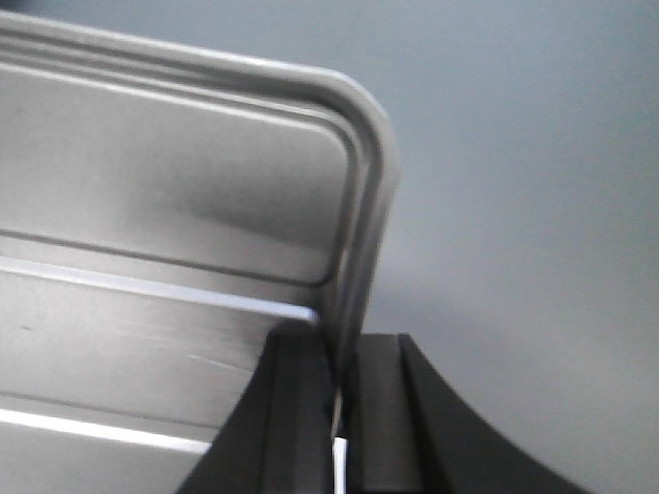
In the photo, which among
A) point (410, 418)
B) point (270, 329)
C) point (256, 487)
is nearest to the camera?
point (256, 487)

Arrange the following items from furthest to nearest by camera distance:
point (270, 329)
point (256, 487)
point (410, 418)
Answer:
point (270, 329) → point (410, 418) → point (256, 487)

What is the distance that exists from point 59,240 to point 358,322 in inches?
2.72

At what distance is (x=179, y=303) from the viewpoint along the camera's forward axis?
119mm

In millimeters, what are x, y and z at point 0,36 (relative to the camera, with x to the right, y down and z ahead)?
(-59, -38, 92)

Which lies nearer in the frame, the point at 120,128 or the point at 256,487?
the point at 256,487

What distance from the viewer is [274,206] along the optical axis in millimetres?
110

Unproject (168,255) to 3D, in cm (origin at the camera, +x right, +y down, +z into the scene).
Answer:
(-3.6, 0.2, 11.7)

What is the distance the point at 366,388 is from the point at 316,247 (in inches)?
1.30

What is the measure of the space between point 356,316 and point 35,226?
73mm

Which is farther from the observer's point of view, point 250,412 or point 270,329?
point 270,329

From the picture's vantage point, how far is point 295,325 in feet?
0.375

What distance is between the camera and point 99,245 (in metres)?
0.117

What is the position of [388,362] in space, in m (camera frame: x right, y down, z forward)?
(0.011, 0.022, 0.101)

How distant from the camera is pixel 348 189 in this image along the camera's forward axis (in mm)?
107

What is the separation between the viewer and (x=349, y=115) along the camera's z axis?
3.92 inches

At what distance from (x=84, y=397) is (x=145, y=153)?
0.066m

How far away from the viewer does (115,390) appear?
13.0 cm

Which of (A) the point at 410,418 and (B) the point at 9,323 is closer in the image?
(A) the point at 410,418

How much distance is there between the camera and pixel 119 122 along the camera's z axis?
0.342ft

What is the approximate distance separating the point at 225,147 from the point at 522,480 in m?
0.078

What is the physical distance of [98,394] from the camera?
0.429ft
